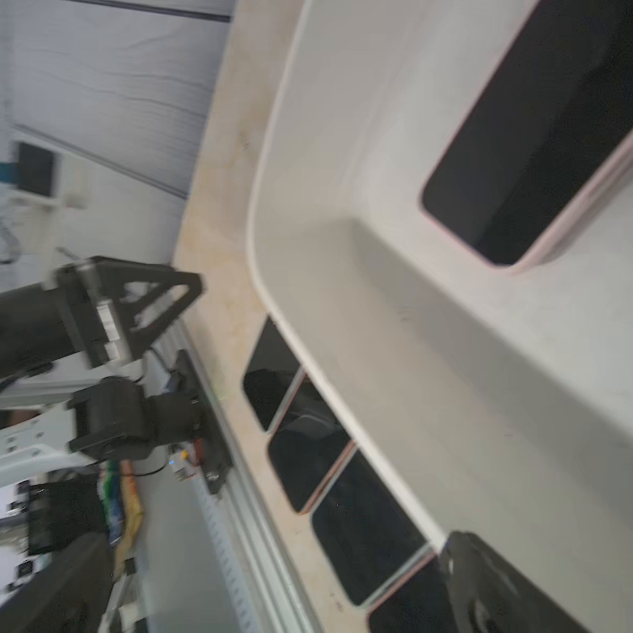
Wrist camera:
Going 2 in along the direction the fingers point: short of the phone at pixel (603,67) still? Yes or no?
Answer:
yes
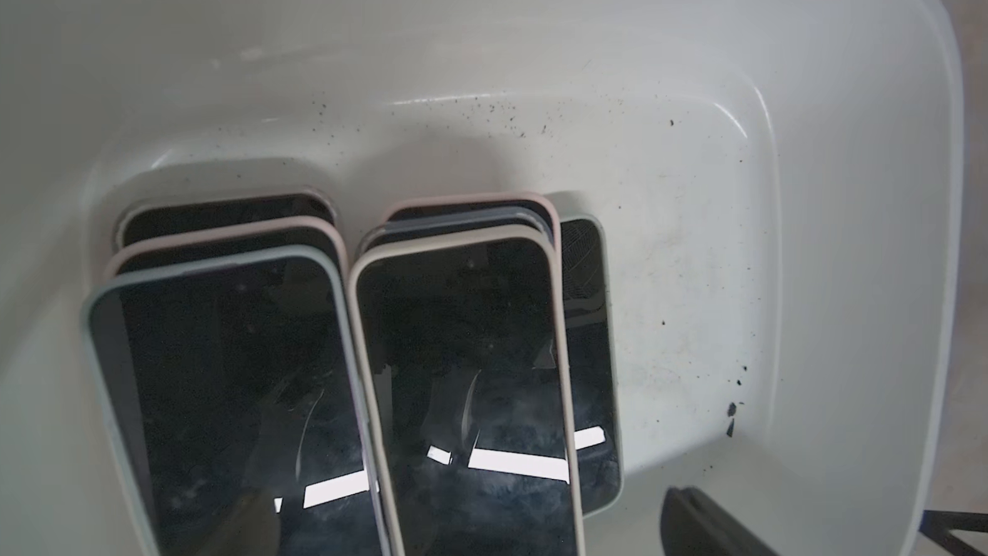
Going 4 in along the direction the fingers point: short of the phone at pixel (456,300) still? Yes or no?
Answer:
no
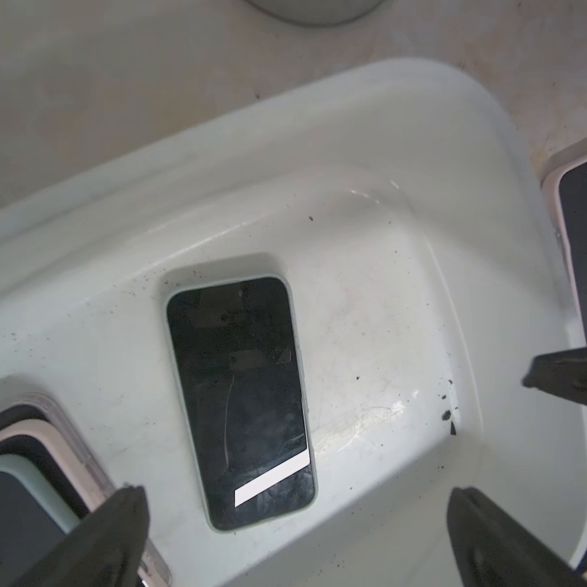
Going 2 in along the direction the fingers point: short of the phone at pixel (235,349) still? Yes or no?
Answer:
yes
